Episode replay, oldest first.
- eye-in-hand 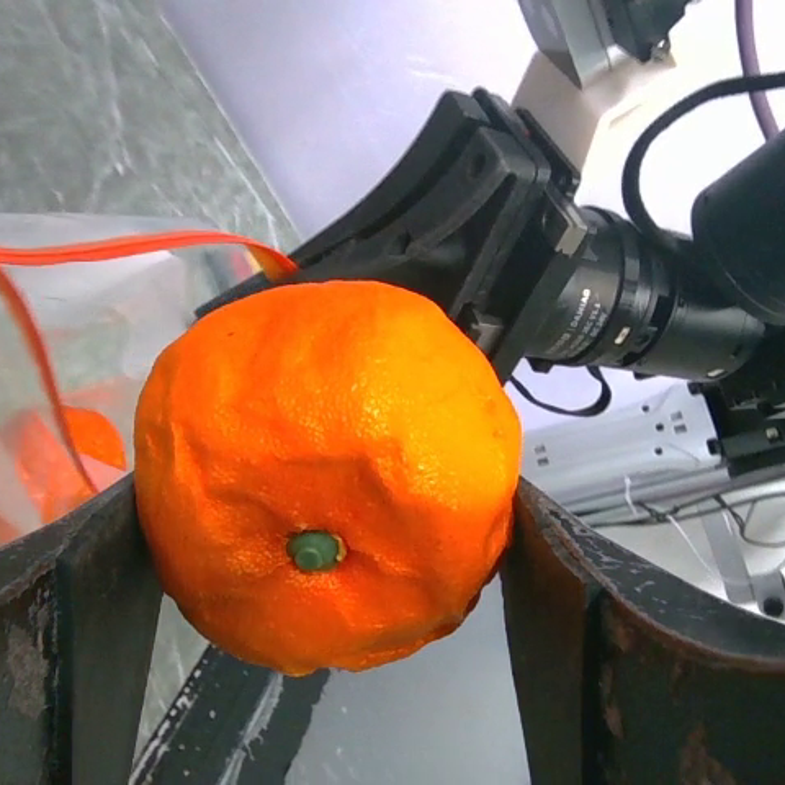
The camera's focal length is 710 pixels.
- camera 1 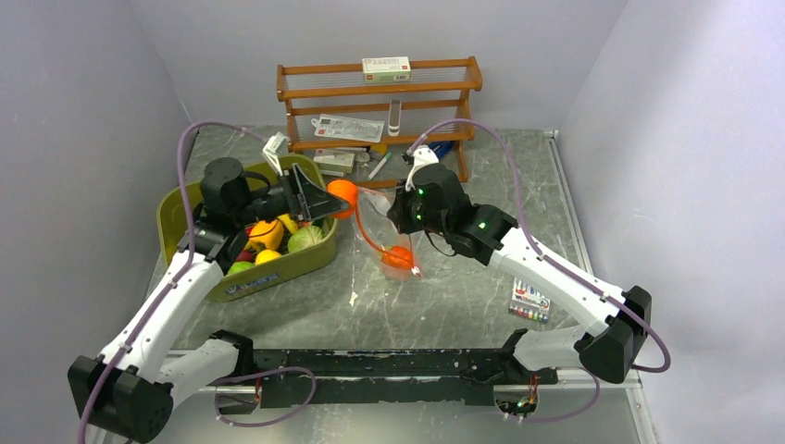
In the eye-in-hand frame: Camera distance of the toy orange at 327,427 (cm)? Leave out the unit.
10.1

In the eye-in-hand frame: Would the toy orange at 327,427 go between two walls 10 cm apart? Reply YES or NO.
YES

